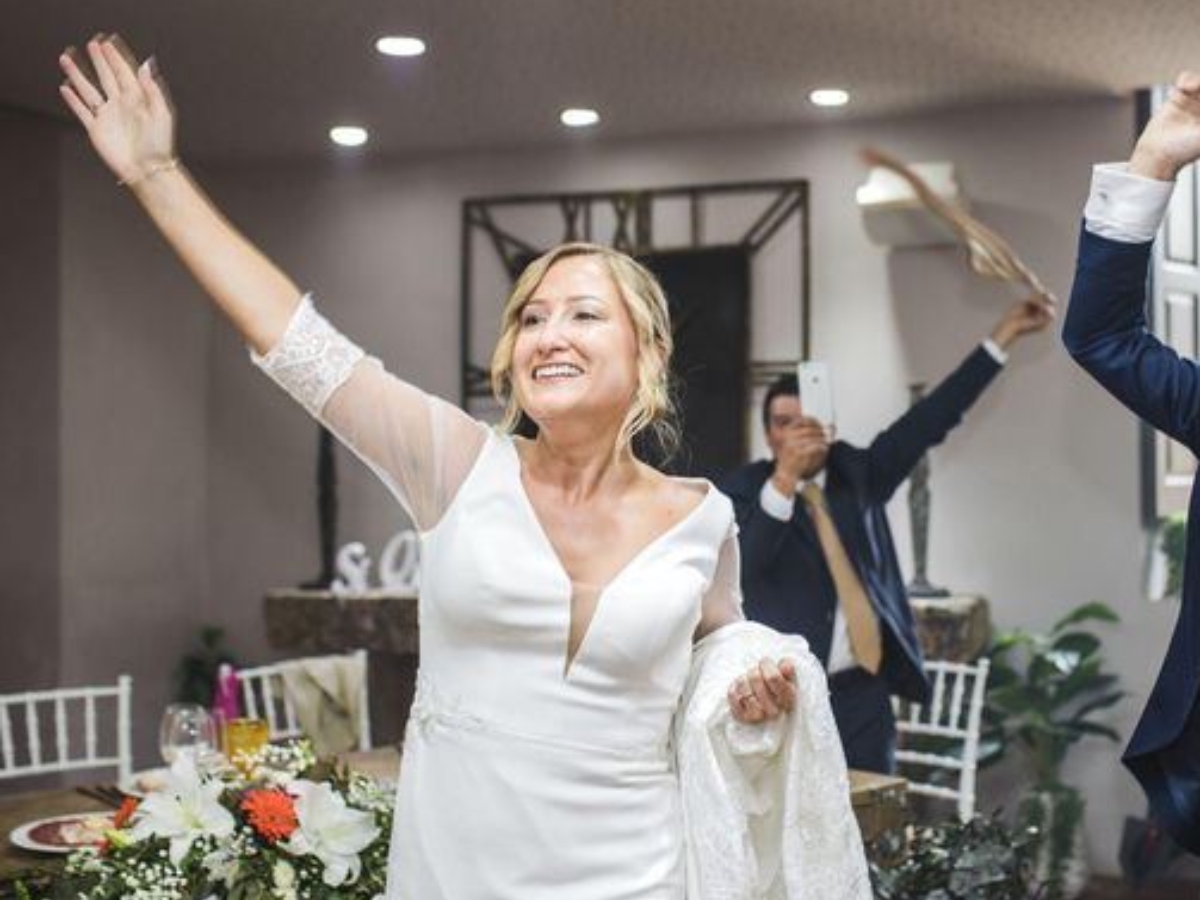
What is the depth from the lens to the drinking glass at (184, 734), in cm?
295.9
